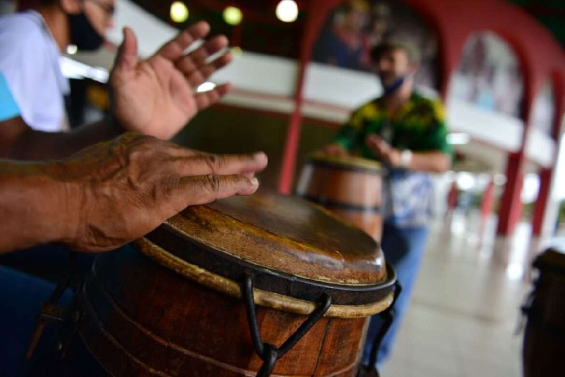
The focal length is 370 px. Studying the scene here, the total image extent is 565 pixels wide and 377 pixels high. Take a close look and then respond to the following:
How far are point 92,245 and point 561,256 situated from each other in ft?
4.59

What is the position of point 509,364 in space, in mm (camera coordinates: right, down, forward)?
(1512, 1173, 2447)

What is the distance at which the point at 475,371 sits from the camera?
7.46 ft

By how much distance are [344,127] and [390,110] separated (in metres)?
0.32

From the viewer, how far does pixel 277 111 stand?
10.3 meters

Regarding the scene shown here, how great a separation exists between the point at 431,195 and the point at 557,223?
873 inches

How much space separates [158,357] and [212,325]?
90mm

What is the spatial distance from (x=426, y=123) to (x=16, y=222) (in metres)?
1.93

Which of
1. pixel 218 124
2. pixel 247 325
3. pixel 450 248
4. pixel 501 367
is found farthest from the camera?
pixel 218 124

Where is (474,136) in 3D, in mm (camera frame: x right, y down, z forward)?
(5659, -1534, 10812)

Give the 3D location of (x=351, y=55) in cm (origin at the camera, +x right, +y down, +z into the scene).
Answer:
(174, -336, 926)

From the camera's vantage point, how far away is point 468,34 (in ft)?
33.2

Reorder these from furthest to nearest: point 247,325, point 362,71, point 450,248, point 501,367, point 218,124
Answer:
1. point 218,124
2. point 362,71
3. point 450,248
4. point 501,367
5. point 247,325

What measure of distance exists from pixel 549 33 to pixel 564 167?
6204 mm

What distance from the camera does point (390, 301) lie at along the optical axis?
688 mm

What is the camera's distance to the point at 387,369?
2.14m

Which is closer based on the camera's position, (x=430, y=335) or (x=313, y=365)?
(x=313, y=365)

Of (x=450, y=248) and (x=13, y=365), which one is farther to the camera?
(x=450, y=248)

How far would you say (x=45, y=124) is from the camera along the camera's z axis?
1474 millimetres

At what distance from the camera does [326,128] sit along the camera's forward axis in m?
12.3

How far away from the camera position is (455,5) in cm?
973

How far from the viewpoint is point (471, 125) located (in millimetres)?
10625
